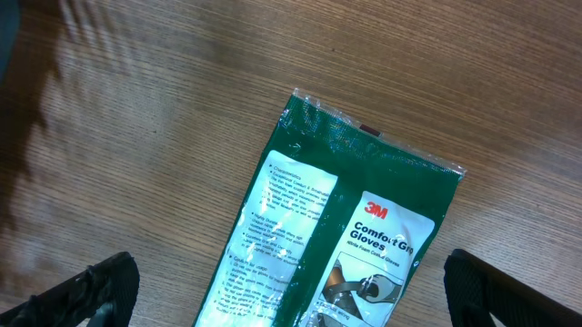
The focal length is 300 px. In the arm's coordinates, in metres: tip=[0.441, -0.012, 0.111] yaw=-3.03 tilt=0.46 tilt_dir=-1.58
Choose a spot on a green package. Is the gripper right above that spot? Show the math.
Green package: pixel (348, 196)
Going straight down, the gripper lands at: (280, 212)
Error right in the image ≈ 0.047 m
Error up in the image ≈ 0.011 m
Image right, in the arm's axes = (cos(yaw), sin(yaw)) = (cos(-3.03), sin(-3.03)) = (-0.994, -0.111)
Image up, in the arm's axes = (-sin(yaw), cos(yaw)) = (0.111, -0.994)
Move = error right * image right + error up * image up = 0.047 * (-0.994, -0.111) + 0.011 * (0.111, -0.994) = (-0.045, -0.016) m
Target = tip + move = (0.441, -0.012) + (-0.045, -0.016) = (0.396, -0.028) m
Distance to move = sqrt((-0.045)^2 + (-0.016)^2) = 0.048 m
Lined up (within 0.02 m)? 0.048 >= 0.02, so no
